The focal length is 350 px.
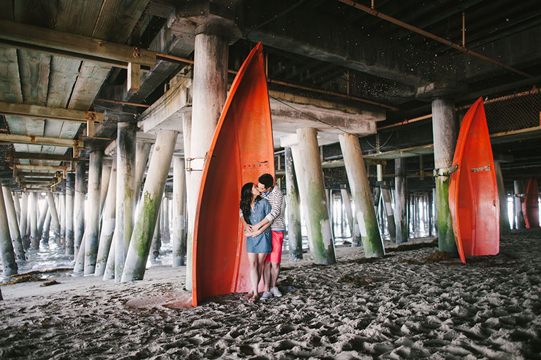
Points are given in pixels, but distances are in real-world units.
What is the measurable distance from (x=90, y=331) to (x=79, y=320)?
0.51m

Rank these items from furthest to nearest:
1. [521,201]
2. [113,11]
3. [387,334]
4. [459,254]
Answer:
[521,201]
[459,254]
[113,11]
[387,334]

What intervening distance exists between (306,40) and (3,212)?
39.1 ft

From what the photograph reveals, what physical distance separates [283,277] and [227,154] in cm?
237

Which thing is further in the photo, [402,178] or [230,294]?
[402,178]

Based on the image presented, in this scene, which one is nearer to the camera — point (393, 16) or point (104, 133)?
point (393, 16)

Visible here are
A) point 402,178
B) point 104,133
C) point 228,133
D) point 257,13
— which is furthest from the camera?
point 402,178

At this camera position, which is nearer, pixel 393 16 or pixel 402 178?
pixel 393 16

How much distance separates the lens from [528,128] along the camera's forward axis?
909 cm

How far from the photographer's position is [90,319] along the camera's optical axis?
3832 mm

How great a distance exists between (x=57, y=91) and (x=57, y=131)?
315 cm

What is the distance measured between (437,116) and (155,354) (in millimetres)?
8570

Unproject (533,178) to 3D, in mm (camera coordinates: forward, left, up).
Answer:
(23469, -17559, 113)

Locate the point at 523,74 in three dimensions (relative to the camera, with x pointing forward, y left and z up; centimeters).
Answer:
(798, -574, 238)

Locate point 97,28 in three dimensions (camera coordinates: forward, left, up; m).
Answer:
(4.48, 2.21, 1.93)

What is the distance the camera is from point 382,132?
1363 centimetres

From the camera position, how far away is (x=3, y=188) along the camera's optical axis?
18.8 metres

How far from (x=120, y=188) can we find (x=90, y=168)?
5.38 meters

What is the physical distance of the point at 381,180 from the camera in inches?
627

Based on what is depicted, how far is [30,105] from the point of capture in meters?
6.65

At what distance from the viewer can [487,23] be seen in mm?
7230

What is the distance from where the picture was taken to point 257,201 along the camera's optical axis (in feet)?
15.1

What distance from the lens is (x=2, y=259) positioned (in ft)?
40.3
